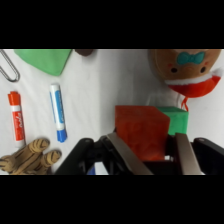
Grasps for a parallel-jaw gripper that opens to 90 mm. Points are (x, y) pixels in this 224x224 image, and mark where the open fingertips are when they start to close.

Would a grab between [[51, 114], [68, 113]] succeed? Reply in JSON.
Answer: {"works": true}

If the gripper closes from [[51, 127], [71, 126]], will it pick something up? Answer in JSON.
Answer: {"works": true}

